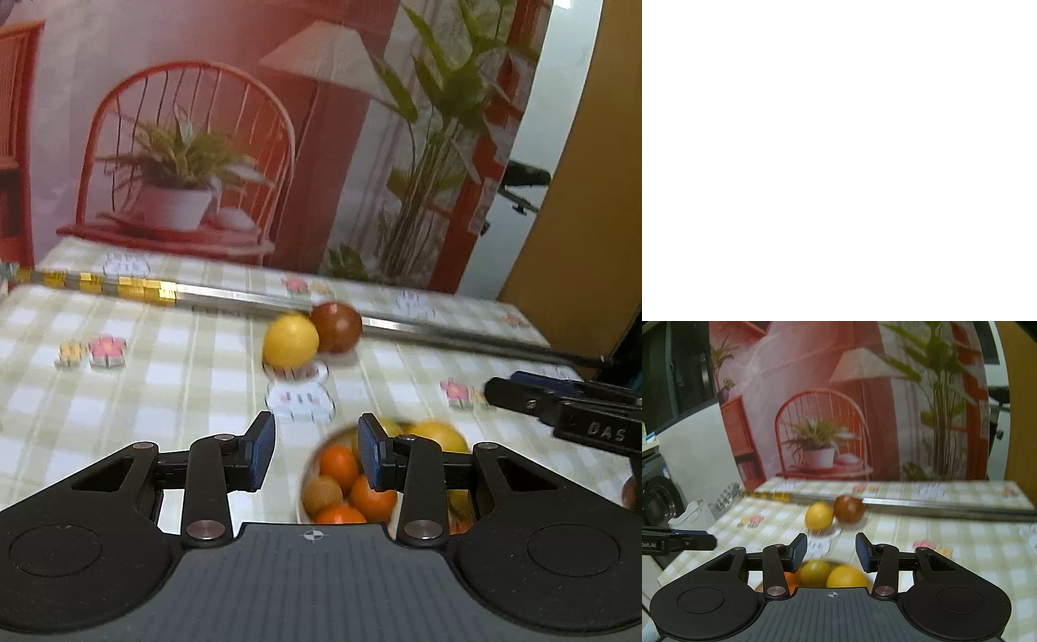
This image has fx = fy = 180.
### how far away is the yellow fruit at (819, 516) from the camera in this shot
Reply in plain English.
14.7 inches or so.

### Please compute the straight-line distance between the long metal bar at (938, 506) and the yellow fruit at (819, 516). Reply in plain English.
About 9.9 inches, straight-line.

### What distance is the long metal bar at (938, 506) from the camera at? Reply in plain English.
13.4 inches or so.

